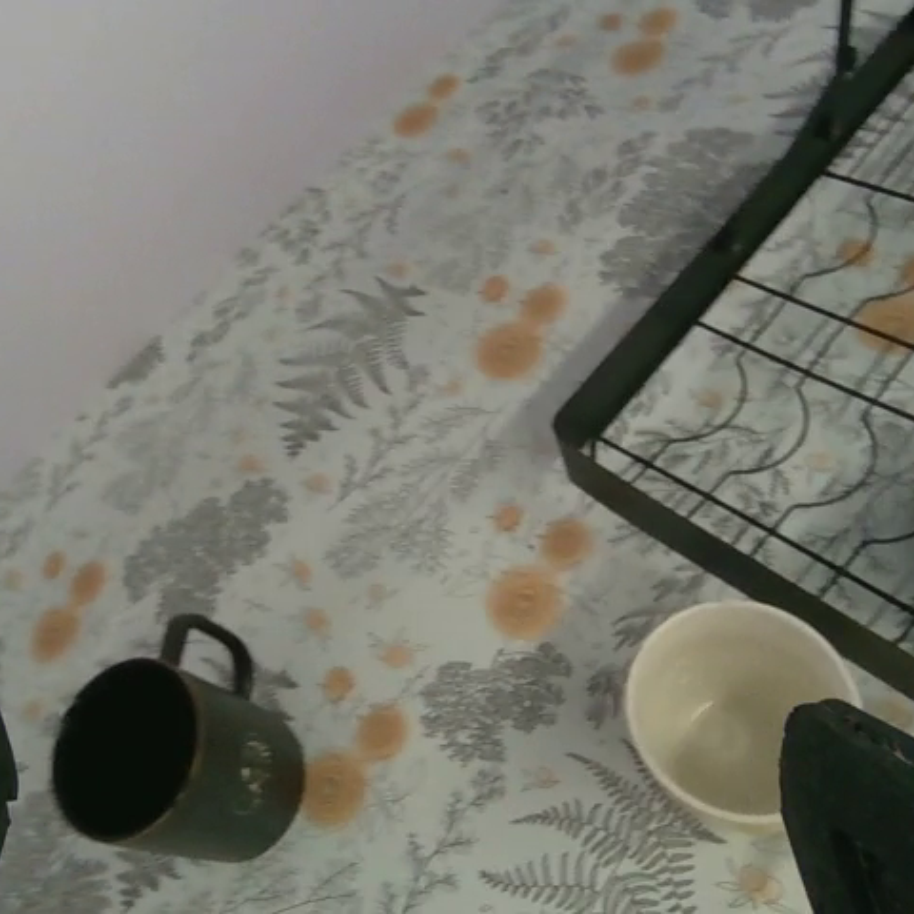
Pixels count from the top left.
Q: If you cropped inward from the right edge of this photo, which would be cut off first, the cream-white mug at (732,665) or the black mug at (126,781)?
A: The cream-white mug
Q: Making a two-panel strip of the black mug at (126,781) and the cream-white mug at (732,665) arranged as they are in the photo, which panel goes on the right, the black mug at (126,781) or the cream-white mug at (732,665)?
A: The cream-white mug
